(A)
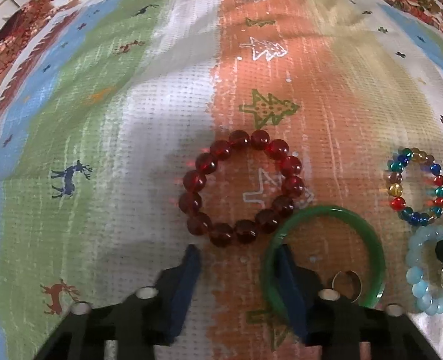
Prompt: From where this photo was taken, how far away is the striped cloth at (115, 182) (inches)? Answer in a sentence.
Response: Along the camera's viewing axis, the striped cloth at (115, 182) is 5.2 inches out.

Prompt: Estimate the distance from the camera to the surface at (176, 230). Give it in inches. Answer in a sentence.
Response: The camera sees the surface at (176, 230) at a depth of 4.7 inches.

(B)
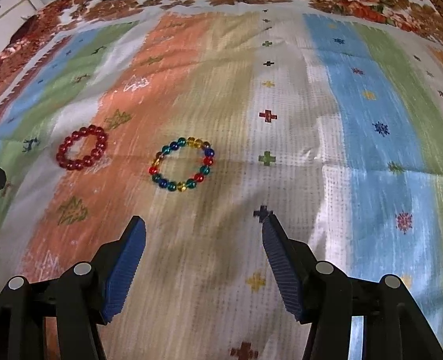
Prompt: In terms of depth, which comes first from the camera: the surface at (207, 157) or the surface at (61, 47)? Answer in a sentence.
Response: Of the surface at (61, 47) and the surface at (207, 157), the one nearer the lens is the surface at (207, 157).

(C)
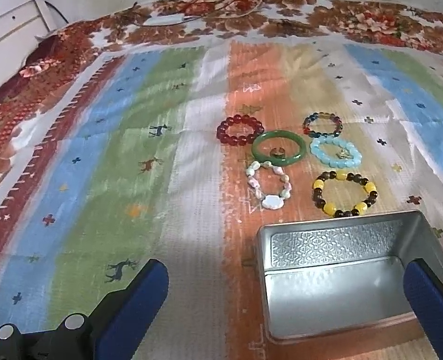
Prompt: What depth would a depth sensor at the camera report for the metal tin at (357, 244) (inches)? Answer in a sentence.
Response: The camera is separated from the metal tin at (357, 244) by 8.8 inches.

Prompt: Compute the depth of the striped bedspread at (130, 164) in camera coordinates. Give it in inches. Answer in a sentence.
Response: The camera sees the striped bedspread at (130, 164) at a depth of 15.4 inches.

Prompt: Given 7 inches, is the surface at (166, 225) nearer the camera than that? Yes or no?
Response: No.

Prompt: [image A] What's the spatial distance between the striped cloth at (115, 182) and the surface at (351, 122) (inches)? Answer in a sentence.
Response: From the striped cloth at (115, 182) to the surface at (351, 122) it is 6.6 inches.

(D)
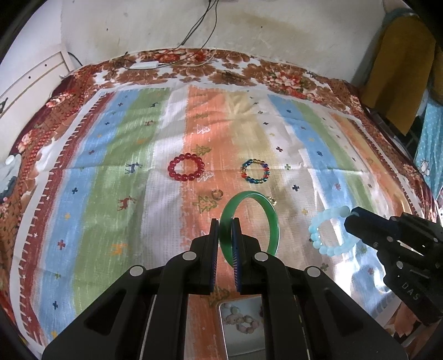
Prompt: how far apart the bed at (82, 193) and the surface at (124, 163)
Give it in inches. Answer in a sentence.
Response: Measured in 3D, the distance from the bed at (82, 193) to the surface at (124, 163) is 4.4 inches.

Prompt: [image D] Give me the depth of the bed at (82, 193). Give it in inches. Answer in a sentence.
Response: In camera coordinates, the bed at (82, 193) has a depth of 9.7 inches.

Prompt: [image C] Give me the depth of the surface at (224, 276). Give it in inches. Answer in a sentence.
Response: Relative to the camera, the surface at (224, 276) sits at a depth of 10.1 inches.

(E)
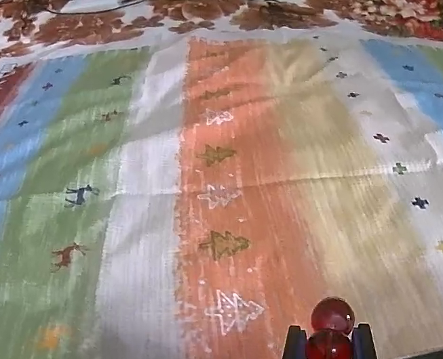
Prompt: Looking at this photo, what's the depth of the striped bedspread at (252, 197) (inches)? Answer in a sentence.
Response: From the look of it, the striped bedspread at (252, 197) is 15.7 inches from the camera.

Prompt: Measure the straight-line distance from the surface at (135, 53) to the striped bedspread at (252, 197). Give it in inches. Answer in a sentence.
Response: Measured point to point, the surface at (135, 53) and the striped bedspread at (252, 197) are 16.4 inches apart.

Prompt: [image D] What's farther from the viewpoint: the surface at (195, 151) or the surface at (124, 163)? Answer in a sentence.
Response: Depth comparison of the surface at (195, 151) and the surface at (124, 163): the farther is the surface at (195, 151).

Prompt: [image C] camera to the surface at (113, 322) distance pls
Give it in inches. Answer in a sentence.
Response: Along the camera's viewing axis, the surface at (113, 322) is 2.9 inches out.

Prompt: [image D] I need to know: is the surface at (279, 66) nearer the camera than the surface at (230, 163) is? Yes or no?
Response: No.

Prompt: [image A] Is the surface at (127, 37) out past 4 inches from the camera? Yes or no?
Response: Yes.

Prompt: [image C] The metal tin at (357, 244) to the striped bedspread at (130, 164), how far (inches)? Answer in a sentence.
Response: The 3D distance between the metal tin at (357, 244) and the striped bedspread at (130, 164) comes to 11.9 inches.

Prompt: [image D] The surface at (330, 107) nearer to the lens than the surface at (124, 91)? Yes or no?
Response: No.

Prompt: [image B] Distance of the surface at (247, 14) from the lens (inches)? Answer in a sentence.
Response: The estimated depth of the surface at (247, 14) from the camera is 16.6 inches.

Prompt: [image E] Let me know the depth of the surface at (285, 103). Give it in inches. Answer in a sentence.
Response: From the look of it, the surface at (285, 103) is 21.2 inches from the camera.

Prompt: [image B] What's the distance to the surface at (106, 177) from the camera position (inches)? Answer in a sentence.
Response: Measured from the camera, the surface at (106, 177) is 9.5 inches away.

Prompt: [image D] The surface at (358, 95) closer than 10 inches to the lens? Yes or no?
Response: No.

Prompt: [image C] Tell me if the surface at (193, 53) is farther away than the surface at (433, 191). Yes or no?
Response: Yes.

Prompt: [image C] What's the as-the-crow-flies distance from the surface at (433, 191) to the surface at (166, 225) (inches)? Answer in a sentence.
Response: The Euclidean distance from the surface at (433, 191) to the surface at (166, 225) measures 12.8 inches.

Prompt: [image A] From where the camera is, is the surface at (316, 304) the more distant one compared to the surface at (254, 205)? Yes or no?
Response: No.

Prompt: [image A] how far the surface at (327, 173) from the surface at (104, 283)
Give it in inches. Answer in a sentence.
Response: The surface at (104, 283) lies at a distance from the surface at (327, 173) of about 5.8 inches.

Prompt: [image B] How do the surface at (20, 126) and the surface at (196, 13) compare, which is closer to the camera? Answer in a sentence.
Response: The nearer to the camera, of the surface at (20, 126) and the surface at (196, 13), is the surface at (20, 126).

